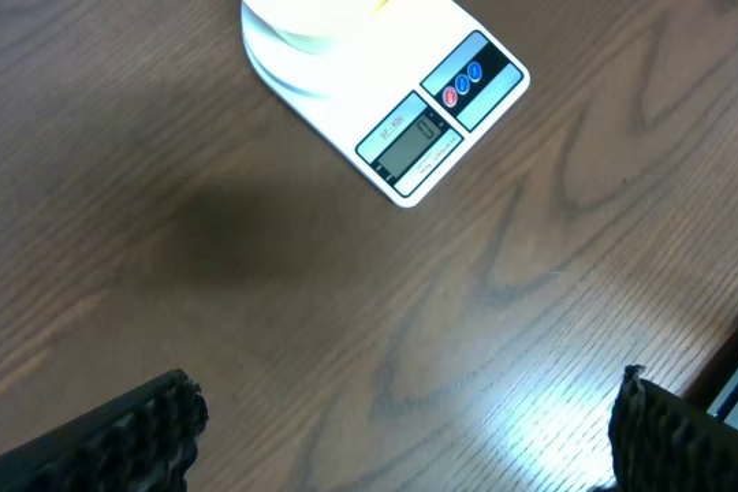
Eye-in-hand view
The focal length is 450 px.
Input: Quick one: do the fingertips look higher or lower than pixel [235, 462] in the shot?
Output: higher
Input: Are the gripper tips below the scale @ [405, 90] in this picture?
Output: yes
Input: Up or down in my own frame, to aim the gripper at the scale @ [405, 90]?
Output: up
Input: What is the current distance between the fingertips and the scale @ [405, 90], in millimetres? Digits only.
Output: 291
